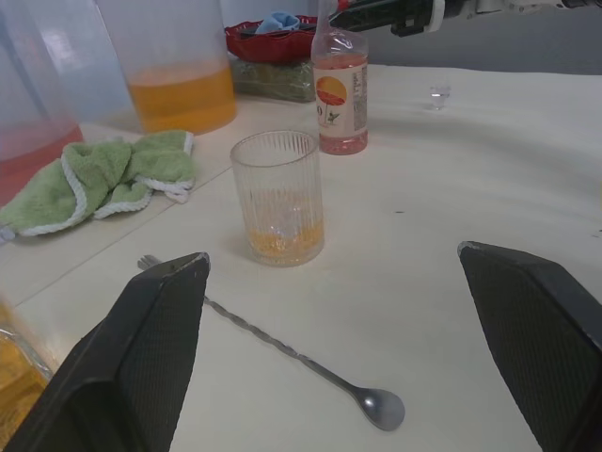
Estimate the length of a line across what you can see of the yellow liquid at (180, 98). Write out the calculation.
Real size ≈ 14.9 cm
Opposite edges: (135, 104), (234, 93)
Size in the image = √((234 - 135)² + (104 - 93)²) = 100 px
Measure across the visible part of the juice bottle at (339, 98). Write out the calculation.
Real size ≈ 13.8 cm
Opposite edges: (339, 29), (339, 154)
Size in the image = 154 - 29 = 125 px
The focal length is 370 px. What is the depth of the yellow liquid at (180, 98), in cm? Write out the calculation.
Depth = focal length · real size / size in the image = 370 · 14.9 / 100 = 55.1 cm
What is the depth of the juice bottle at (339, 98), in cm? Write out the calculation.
Depth = focal length · real size / size in the image = 370 · 13.8 / 125 = 40.8 cm
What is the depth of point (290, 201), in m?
0.27
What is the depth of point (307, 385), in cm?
22.0
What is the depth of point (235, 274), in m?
0.31
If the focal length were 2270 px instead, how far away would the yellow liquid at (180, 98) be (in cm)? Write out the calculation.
Depth = focal length · real size / size in the image = 2270 · 14.9 / 100 = 338.2 cm
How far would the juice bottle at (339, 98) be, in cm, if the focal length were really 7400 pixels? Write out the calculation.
Depth = focal length · real size / size in the image = 7400 · 13.8 / 125 = 817.0 cm
